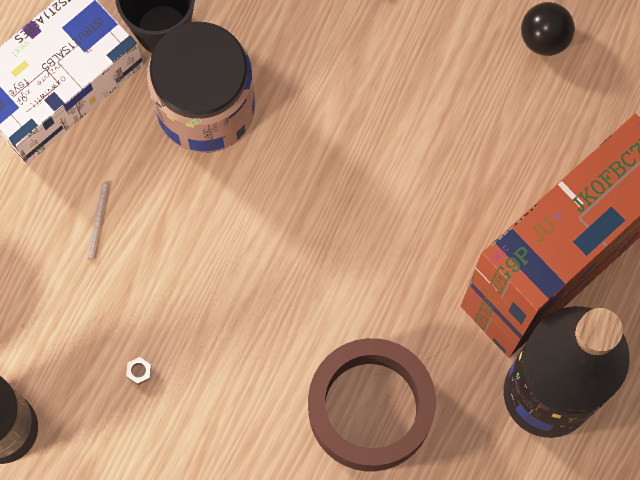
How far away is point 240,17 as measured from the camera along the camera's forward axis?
1693 mm

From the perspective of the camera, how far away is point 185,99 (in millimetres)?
1560

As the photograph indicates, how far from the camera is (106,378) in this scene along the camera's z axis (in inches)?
63.91

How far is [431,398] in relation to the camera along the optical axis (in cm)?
157.2

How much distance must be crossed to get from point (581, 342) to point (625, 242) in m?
0.242

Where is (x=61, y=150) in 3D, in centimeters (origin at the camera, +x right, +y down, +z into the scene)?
(-22.1, -7.7, 166.6)

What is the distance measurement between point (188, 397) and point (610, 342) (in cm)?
43.0

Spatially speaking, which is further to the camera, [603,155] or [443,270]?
[443,270]

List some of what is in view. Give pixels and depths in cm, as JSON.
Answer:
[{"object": "bottle", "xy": [567, 370], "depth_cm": 139.9}, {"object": "cup", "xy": [154, 18], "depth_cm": 168.8}]

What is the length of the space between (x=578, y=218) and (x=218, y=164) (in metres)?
0.364

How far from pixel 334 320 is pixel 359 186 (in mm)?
118

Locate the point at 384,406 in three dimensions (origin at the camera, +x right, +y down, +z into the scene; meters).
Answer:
(0.054, 0.138, 1.619)

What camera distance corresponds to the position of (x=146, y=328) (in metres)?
1.633

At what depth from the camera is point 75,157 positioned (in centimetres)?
166.5

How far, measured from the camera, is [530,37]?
1.653m

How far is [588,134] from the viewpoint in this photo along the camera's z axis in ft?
5.481

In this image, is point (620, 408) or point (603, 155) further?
point (620, 408)

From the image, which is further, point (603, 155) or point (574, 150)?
point (574, 150)
